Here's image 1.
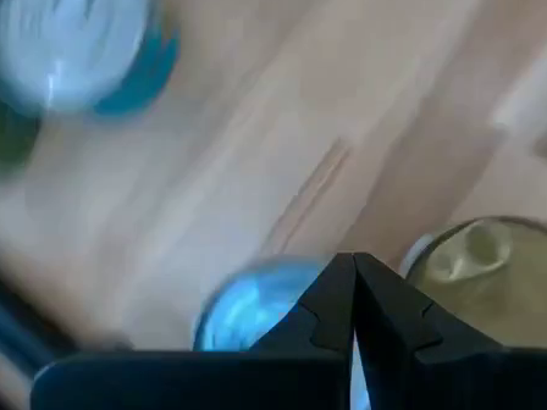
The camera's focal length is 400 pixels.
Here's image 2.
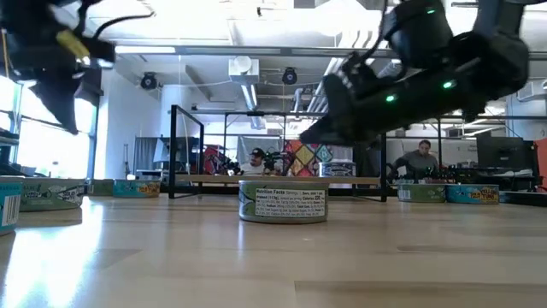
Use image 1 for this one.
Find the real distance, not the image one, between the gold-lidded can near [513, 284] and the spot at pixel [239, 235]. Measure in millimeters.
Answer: Around 131 millimetres.
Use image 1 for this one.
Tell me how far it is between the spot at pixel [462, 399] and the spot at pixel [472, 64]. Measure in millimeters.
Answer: Around 187 millimetres.
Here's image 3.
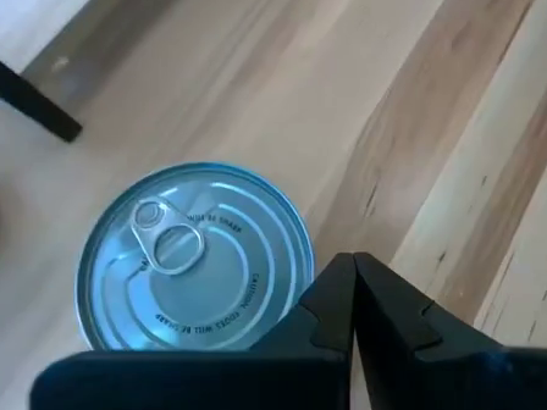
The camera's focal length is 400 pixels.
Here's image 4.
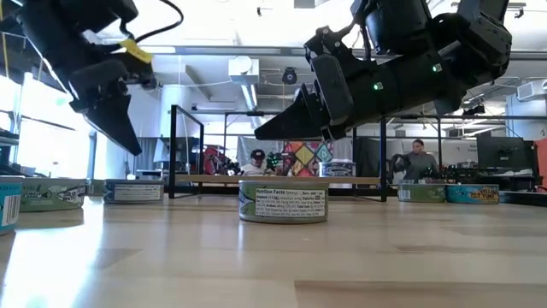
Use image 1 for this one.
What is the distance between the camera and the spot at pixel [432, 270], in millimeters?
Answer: Around 158 millimetres.
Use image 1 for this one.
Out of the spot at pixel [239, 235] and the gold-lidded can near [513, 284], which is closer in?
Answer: The gold-lidded can near [513, 284].
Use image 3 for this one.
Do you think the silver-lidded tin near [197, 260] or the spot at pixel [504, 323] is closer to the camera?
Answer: The silver-lidded tin near [197, 260].
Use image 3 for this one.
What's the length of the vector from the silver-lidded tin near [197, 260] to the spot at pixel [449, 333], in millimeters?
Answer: Around 98 millimetres.
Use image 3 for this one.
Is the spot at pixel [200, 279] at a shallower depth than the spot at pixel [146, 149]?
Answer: Yes.
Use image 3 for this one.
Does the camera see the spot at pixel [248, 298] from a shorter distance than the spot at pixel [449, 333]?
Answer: No.
